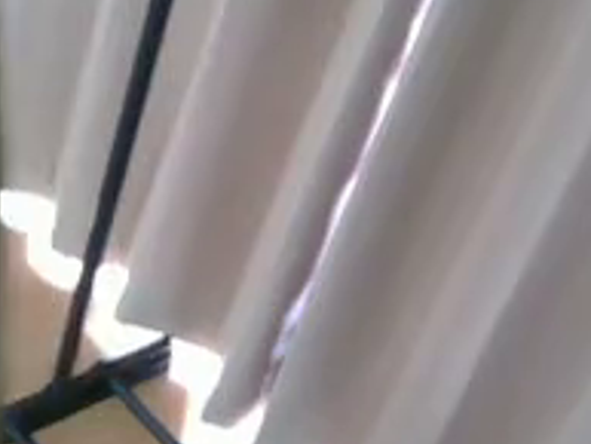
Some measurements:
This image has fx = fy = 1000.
What is the distance between the camera and the surface at x=439, y=430?
Options: 1045 millimeters | 248 millimeters | 509 millimeters | 2144 millimeters
-> 1045 millimeters
Depth check: which is nearer the camera, the surface at x=414, y=71 or the surface at x=29, y=4?
Options: the surface at x=29, y=4 | the surface at x=414, y=71
-> the surface at x=414, y=71
What distance separates the surface at x=206, y=35 from the camera?
Options: 1113 millimeters | 7046 millimeters | 2059 millimeters | 3809 millimeters
-> 1113 millimeters
What's the z-distance of the surface at x=148, y=188 from the camera?
Options: 1228 millimeters | 2333 millimeters
-> 1228 millimeters
the depth at the surface at x=56, y=120?
Options: 1335 millimeters | 2544 millimeters
-> 1335 millimeters
Quick one: depth of the surface at x=445, y=145?
Options: 598 millimeters | 970 millimeters | 369 millimeters
-> 970 millimeters
